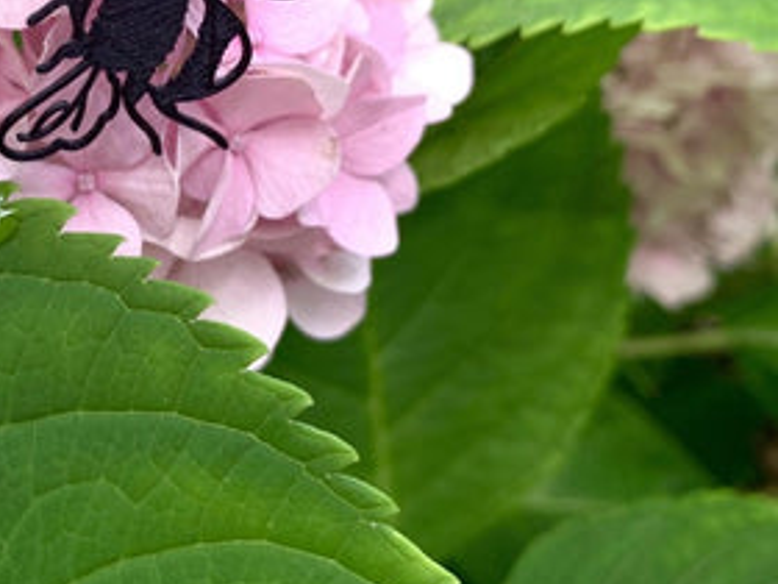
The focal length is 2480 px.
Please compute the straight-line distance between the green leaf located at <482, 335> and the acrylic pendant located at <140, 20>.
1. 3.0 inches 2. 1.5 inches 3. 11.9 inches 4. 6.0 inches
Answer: 4
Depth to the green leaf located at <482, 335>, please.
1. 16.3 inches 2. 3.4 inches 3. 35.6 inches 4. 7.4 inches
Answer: 1
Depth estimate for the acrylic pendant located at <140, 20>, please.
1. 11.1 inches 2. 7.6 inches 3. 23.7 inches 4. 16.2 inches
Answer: 1
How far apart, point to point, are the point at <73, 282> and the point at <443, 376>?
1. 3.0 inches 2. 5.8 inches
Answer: 2
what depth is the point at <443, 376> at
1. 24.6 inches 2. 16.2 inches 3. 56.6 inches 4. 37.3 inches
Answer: 2
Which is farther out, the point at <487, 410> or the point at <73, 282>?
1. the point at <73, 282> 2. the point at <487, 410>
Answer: 2
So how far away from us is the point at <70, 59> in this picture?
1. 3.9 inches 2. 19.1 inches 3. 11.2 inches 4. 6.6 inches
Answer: 3
